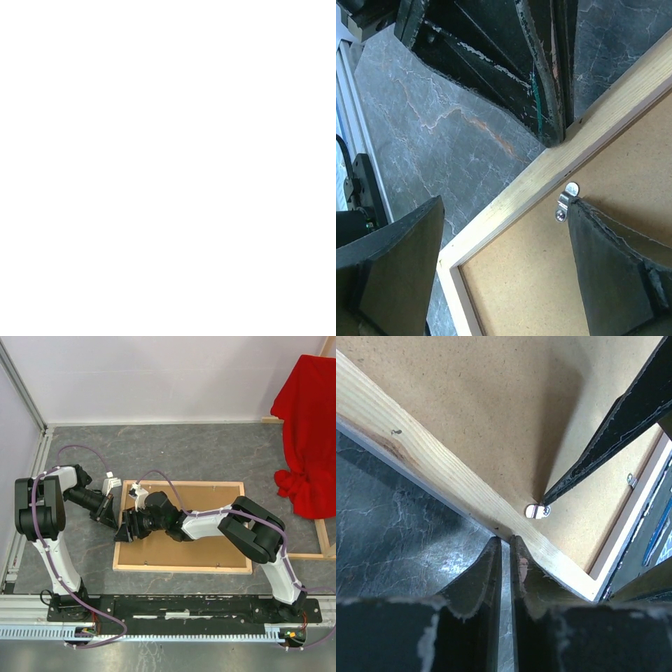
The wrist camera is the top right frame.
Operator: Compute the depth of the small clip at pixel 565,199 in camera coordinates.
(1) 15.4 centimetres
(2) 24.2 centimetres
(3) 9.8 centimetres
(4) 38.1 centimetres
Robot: 1
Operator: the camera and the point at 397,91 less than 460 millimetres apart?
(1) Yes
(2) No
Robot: 1
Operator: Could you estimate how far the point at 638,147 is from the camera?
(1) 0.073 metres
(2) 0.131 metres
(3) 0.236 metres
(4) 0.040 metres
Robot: 2
